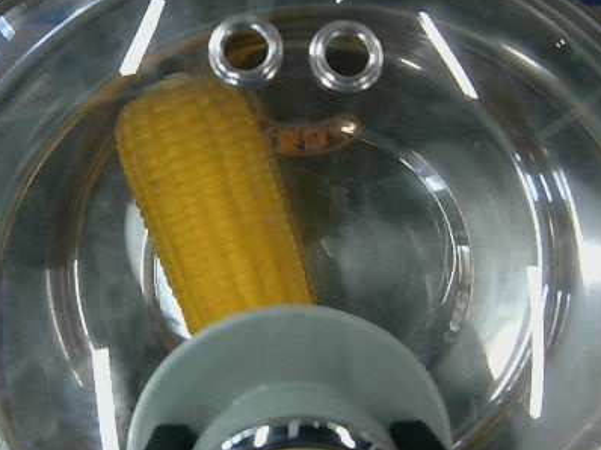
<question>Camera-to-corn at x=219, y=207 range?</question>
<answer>~230 millimeters</answer>
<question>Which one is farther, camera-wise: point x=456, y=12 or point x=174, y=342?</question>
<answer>point x=174, y=342</answer>
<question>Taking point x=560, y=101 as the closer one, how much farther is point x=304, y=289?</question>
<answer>~37 millimeters</answer>
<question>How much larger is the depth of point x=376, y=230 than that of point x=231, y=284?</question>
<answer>~51 millimeters</answer>
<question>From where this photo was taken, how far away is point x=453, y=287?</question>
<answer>~285 millimeters</answer>
